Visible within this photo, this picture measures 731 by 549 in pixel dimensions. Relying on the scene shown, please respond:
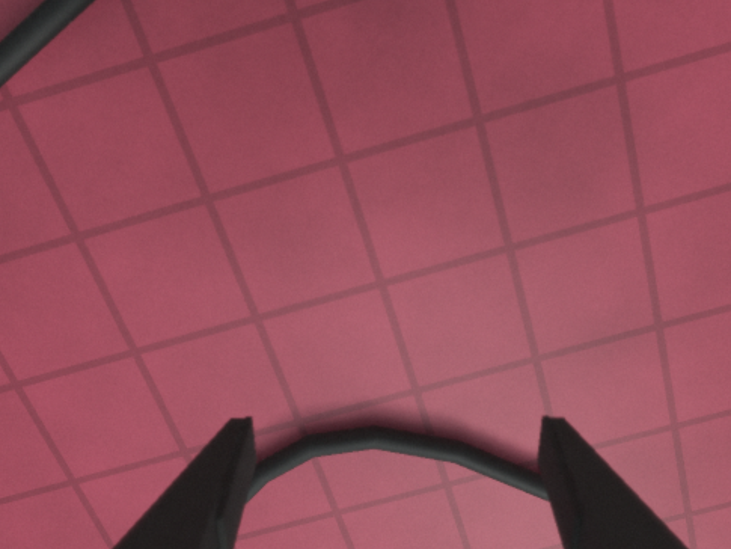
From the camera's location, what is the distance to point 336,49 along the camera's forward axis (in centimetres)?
15.0

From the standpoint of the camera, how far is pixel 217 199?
16.5 centimetres

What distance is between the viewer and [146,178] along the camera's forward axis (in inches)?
6.42

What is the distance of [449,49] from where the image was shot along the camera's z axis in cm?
15.0

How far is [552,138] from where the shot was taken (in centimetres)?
15.8

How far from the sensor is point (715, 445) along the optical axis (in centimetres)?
19.5

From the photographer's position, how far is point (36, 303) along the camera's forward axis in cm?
17.7

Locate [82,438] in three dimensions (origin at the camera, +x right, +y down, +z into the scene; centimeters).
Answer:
(-8.1, 4.7, 19.4)

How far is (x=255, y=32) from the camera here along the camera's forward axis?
0.149m

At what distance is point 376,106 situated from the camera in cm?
15.5
